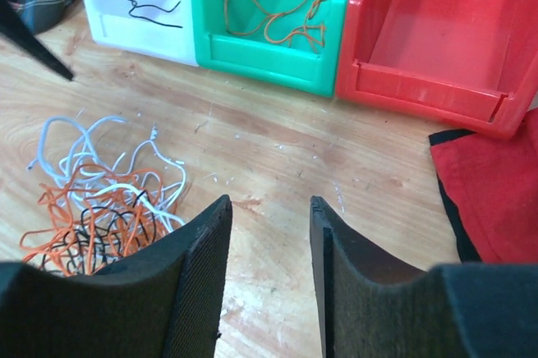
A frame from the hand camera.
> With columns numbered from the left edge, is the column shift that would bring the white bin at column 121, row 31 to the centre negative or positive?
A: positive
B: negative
A
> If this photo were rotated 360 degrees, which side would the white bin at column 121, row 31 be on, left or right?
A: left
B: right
A
